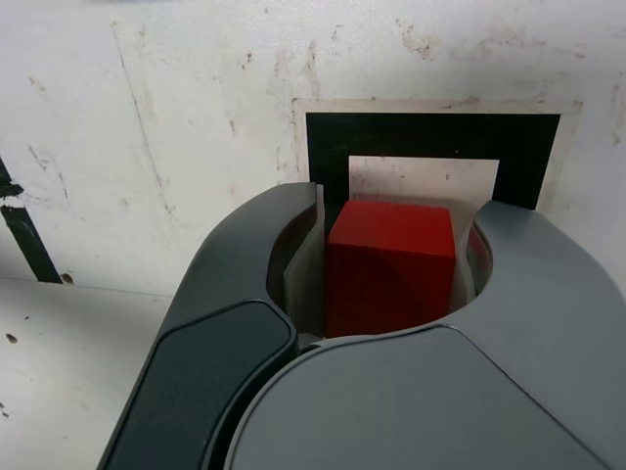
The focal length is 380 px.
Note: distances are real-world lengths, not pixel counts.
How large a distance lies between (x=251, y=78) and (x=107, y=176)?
0.10 meters

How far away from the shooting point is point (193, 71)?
0.16 m

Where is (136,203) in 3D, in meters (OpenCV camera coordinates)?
(-0.092, -0.017, 0.201)

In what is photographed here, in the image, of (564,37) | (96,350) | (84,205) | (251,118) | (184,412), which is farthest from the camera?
(96,350)

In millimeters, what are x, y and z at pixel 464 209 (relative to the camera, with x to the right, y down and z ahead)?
(66, -11, 164)

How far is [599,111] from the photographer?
0.441ft

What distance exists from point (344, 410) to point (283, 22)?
13.6 centimetres

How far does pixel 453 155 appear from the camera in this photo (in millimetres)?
153

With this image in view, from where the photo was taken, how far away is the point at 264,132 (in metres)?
0.17

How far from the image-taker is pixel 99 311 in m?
0.26

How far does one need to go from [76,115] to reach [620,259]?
0.25m

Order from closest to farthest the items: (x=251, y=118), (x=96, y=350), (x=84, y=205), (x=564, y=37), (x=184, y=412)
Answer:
(x=184, y=412)
(x=564, y=37)
(x=251, y=118)
(x=84, y=205)
(x=96, y=350)

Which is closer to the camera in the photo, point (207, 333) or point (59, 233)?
point (207, 333)

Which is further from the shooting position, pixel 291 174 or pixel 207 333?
pixel 291 174

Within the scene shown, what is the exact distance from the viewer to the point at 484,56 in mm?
133

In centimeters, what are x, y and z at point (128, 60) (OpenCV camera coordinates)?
(-7.7, -7.4, 16.1)

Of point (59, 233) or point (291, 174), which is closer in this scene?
point (291, 174)

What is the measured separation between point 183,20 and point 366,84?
0.249 ft

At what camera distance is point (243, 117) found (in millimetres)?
164

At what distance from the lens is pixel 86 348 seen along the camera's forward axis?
28.2 cm

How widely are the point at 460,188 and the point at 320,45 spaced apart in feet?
0.26

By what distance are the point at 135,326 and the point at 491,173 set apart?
0.767ft

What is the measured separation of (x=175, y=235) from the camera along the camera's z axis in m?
0.21
